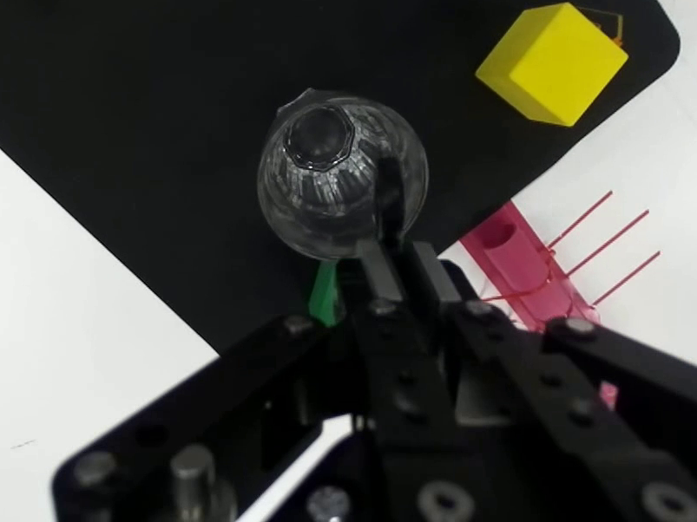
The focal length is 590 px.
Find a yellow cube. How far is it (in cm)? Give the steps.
Position in the image: (552, 63)
Endpoints: (510, 29), (594, 98)
Size in the image = sqrt((594 - 510)^2 + (98 - 29)^2) = 109 px
Physical size: about 6.4 cm
Distance = focal length * physical size / size in the image = 590 * 6.4 / 109 = 34.6 cm
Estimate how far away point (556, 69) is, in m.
0.33
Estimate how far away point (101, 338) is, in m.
0.43
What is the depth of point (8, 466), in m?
0.46
